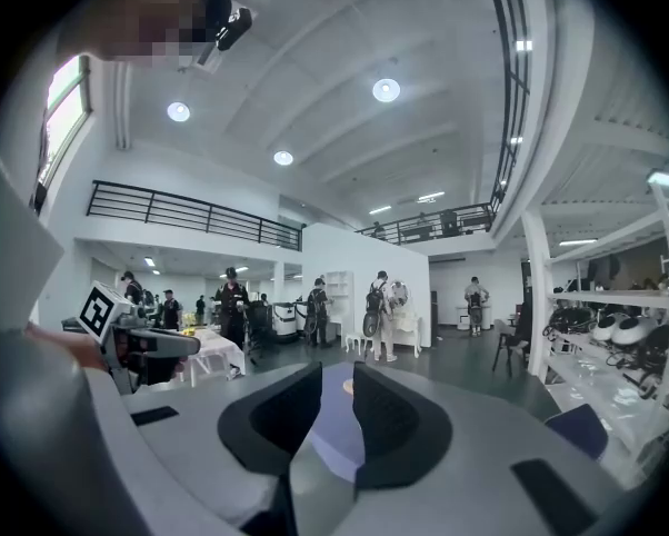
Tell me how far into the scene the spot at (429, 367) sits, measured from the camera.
7.5 feet
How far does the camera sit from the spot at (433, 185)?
20.0 feet
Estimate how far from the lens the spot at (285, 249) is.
17.0 feet
